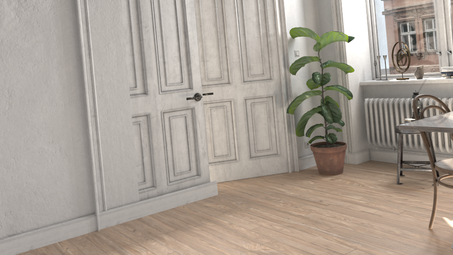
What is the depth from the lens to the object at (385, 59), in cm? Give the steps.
Edges: (385, 55), (386, 80)
Actual size across the view ≈ 28.9 cm
Size in pixels = √((386 - 385)² + (80 - 55)²) = 25 px
Focal length ≈ 430 px
Distance = focal length · actual size / size in pixels = 430 · 28.9 / 25 = 497.1 cm
